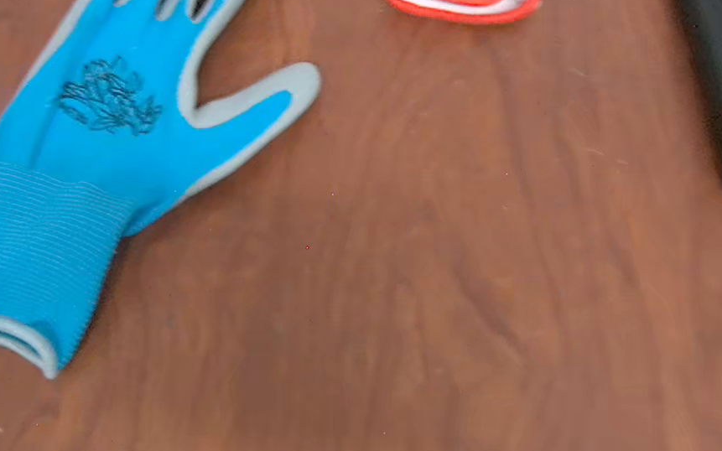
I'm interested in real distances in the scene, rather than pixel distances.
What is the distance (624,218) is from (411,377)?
10.3 centimetres

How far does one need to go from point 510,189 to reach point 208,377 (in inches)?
5.47

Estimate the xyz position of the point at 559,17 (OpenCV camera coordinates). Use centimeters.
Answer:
(8.9, -9.1, 27.1)

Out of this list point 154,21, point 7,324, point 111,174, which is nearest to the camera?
point 7,324

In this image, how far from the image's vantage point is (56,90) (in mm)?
229

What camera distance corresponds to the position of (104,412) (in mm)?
206

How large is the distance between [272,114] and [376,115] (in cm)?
4.8

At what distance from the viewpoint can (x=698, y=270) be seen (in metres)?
0.233

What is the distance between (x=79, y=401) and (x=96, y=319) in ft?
0.094

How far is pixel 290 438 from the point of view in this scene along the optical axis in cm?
20.6

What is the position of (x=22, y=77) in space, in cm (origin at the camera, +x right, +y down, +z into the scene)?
(-16.8, -6.8, 25.4)

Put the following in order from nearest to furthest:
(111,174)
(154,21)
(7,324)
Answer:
(7,324)
(111,174)
(154,21)

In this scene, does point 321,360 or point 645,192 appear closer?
point 321,360

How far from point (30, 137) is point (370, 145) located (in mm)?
146

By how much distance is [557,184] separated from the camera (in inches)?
9.57

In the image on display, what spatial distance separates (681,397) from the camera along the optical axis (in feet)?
0.712

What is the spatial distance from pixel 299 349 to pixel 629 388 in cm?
11.7

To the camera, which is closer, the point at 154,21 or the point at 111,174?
the point at 111,174

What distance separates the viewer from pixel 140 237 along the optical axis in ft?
0.750

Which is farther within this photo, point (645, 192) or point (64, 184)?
point (645, 192)

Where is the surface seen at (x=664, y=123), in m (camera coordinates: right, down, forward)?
(0.124, -0.041, 0.253)

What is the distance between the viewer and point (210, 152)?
227 millimetres

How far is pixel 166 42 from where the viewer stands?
24.6 centimetres
